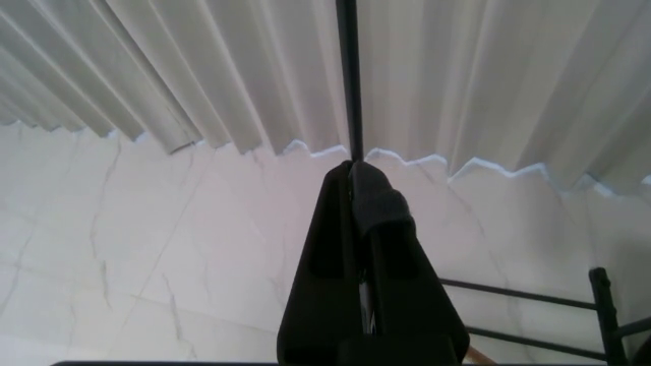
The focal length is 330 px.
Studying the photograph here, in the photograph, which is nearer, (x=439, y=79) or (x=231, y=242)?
(x=439, y=79)

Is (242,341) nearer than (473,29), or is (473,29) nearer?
(473,29)

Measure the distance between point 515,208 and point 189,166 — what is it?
4.818 ft

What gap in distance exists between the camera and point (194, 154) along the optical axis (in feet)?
5.503

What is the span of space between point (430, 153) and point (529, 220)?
45.7 cm

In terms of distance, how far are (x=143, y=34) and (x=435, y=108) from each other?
3.536 ft

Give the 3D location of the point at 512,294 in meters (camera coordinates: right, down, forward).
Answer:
(0.645, 0.370, 1.109)

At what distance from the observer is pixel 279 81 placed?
125.9cm

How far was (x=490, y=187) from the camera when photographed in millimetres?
1336

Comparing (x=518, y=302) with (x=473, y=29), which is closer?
(x=473, y=29)

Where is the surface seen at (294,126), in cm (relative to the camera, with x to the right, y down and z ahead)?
(-12.5, -26.5, 148.9)

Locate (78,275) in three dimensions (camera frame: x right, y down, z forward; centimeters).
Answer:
(-103.7, 38.2, 139.2)

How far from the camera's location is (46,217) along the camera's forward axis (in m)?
1.597

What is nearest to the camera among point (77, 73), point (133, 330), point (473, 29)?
point (473, 29)

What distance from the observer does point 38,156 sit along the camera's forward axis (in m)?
1.840

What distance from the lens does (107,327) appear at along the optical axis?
1.247 m

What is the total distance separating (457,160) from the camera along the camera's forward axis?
4.372 ft

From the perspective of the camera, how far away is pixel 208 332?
1188 millimetres

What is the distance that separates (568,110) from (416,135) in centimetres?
50.2

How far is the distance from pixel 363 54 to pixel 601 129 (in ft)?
2.616

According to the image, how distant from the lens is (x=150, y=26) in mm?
1120

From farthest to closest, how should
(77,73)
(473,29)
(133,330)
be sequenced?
(77,73), (133,330), (473,29)

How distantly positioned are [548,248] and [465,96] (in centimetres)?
63.1
